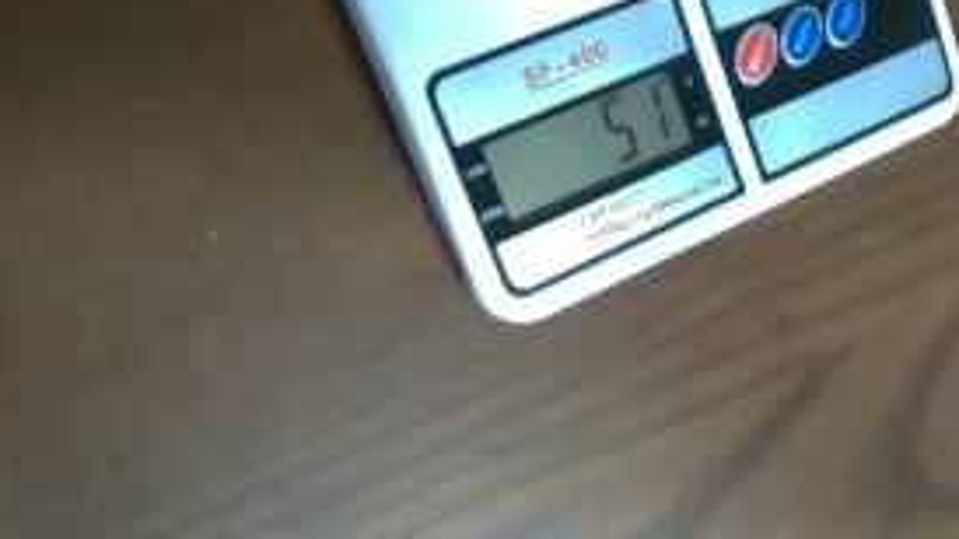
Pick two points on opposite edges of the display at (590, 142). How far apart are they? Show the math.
Actual size ≈ 5.0 cm
Endpoints: (498, 182), (681, 104)
Size in pixels = √((681 - 498)² + (182 - 104)²) = 199 px
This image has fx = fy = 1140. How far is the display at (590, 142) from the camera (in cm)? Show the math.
Distance from the camera = focal length × actual size / size in pixels = 1140 × 5.0 / 199 = 28.6 cm
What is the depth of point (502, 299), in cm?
26.5
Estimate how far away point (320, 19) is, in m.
0.27
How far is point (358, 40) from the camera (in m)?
0.27
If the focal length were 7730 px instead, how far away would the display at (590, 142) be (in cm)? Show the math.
Distance from the camera = focal length × actual size / size in pixels = 7730 × 5.0 / 199 = 194.2 cm
